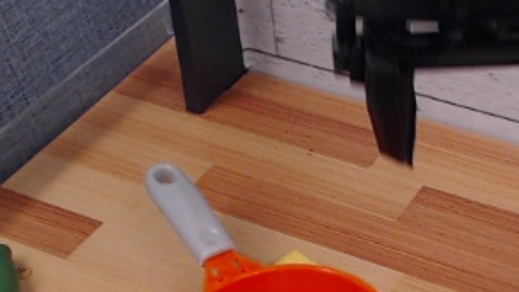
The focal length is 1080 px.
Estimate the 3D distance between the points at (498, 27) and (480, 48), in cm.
2.0
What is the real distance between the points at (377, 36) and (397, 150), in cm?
4.7
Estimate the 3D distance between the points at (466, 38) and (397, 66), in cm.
2.7
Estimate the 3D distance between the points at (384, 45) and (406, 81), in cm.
1.3
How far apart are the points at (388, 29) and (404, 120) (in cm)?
3.2
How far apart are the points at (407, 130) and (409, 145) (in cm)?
0.8
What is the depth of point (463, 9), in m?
0.332
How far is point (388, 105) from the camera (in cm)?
35.9
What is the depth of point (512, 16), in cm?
33.6
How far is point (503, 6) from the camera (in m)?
0.333
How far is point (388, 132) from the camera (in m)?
0.371
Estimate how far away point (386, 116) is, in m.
0.364
